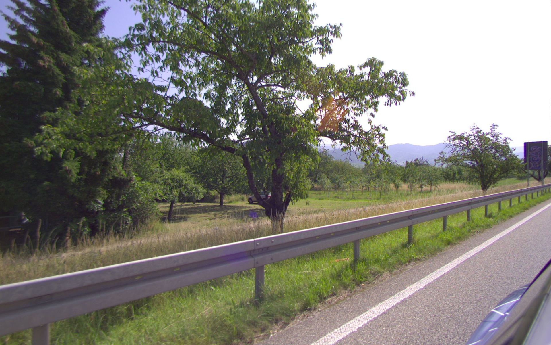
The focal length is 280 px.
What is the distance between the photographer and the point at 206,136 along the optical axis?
24.3 feet

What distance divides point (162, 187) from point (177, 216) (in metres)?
4.10

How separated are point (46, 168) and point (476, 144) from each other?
34.0 meters

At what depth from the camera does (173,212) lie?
2674cm

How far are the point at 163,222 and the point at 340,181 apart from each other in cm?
4356

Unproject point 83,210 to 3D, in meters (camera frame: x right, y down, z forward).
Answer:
(-9.70, 2.02, 14.63)

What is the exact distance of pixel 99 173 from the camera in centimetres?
1339

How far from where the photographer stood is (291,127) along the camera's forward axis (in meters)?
7.29

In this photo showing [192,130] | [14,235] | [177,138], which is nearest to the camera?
[192,130]

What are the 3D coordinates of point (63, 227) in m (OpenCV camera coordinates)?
(-10.59, 2.84, 14.52)

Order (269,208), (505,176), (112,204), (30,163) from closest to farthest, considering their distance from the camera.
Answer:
1. (269,208)
2. (30,163)
3. (112,204)
4. (505,176)

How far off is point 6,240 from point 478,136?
36.3 m

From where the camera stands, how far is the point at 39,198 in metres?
12.9

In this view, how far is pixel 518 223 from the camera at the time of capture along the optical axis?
827cm

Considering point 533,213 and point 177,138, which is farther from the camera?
point 533,213

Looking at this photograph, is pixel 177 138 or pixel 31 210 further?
pixel 31 210

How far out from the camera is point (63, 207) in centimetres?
1349

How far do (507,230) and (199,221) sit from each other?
16.7 m

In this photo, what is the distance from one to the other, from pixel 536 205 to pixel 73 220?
71.1 ft

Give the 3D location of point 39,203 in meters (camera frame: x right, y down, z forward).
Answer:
(-10.68, 1.52, 13.07)

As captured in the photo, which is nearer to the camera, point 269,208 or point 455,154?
point 269,208

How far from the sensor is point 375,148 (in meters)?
9.43

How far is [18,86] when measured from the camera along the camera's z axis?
11821 millimetres
